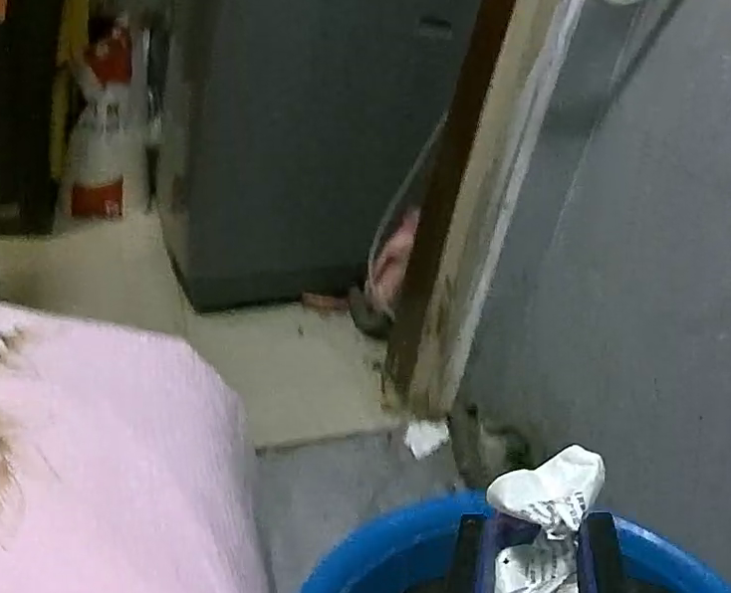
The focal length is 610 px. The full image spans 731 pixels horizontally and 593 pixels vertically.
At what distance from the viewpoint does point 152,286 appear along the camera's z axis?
1.275 meters

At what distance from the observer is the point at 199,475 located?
0.831 ft

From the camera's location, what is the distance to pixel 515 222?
2.787ft

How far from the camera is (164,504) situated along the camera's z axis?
225 millimetres

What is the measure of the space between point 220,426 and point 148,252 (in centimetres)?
119.0

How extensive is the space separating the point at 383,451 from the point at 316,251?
0.440 meters

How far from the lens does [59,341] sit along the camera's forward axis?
28.6cm

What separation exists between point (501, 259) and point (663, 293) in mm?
259

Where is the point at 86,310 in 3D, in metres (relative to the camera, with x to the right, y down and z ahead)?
(-0.585, 0.012, 1.177)

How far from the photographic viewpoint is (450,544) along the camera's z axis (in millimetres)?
339

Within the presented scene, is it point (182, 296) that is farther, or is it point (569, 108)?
point (182, 296)

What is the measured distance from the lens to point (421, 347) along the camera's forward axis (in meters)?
0.981

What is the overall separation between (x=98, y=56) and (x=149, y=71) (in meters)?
0.155

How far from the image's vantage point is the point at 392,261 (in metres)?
1.195

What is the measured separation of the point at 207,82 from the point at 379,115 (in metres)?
0.326

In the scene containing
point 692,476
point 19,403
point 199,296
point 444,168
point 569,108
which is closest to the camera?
point 19,403

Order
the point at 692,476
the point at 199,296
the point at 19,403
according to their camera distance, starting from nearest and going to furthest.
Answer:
the point at 19,403 → the point at 692,476 → the point at 199,296

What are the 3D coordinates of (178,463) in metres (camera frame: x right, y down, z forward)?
(-0.084, 0.068, 0.251)

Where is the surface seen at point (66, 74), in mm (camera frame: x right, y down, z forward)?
(-761, -549, 1306)

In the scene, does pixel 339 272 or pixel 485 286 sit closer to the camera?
pixel 485 286

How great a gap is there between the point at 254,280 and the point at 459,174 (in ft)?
1.691

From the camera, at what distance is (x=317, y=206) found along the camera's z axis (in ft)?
3.801

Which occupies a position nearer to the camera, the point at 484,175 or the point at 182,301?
the point at 484,175
